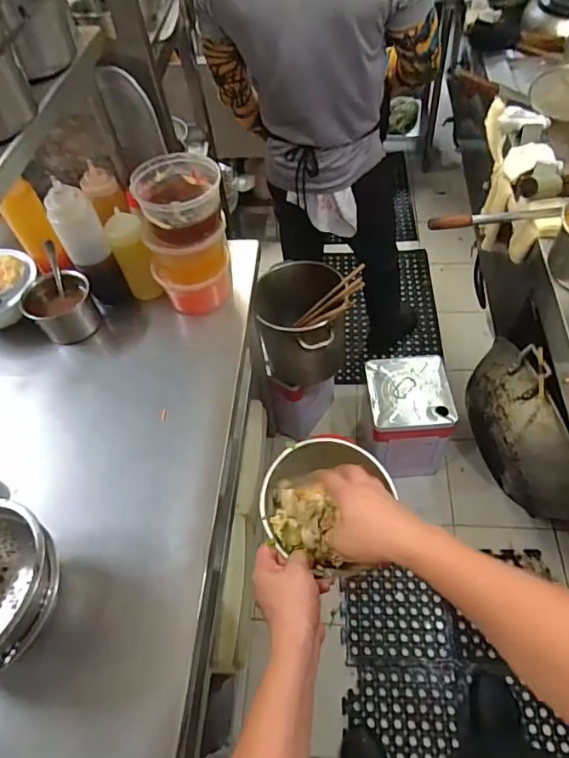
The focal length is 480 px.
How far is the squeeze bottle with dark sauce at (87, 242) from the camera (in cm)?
88.4
